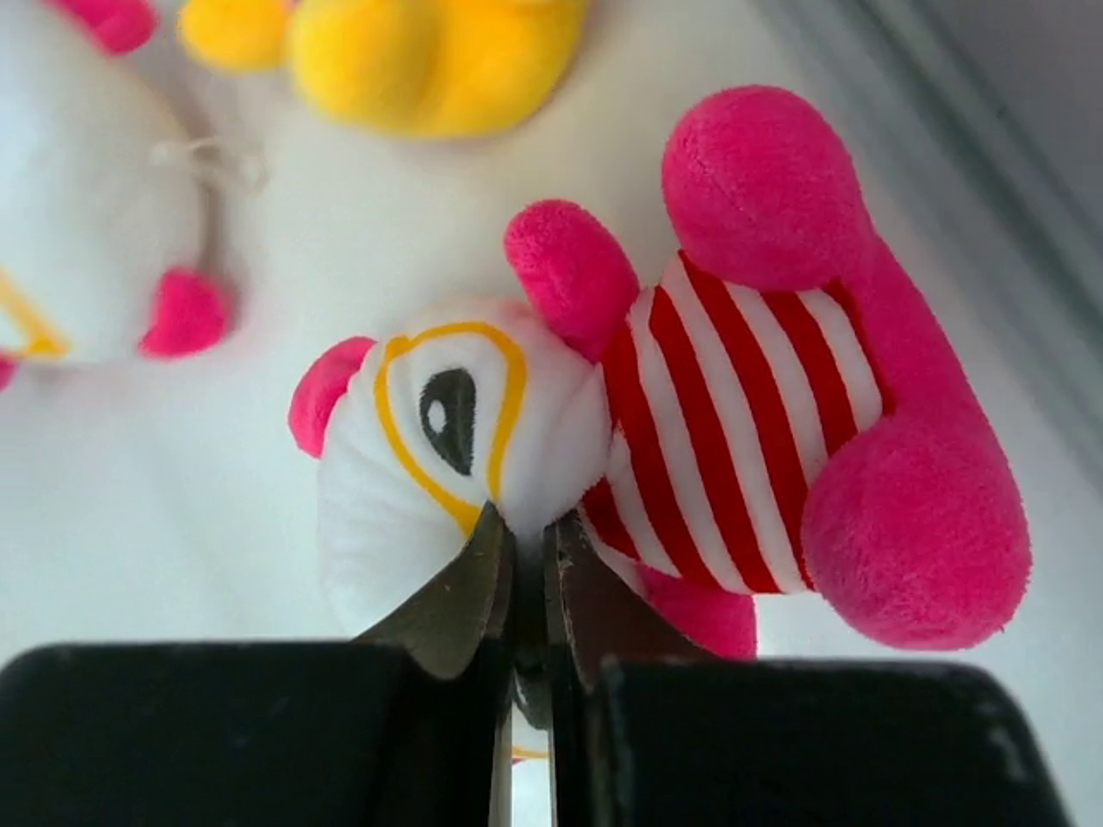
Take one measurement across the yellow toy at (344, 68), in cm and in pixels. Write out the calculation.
True size ≈ 10.7 cm
Edges: (219, 68), (564, 68)
Apparent size = 564 − 219 = 345 px
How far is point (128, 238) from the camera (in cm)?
22.7
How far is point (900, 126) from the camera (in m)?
0.189
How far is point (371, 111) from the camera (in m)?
0.173
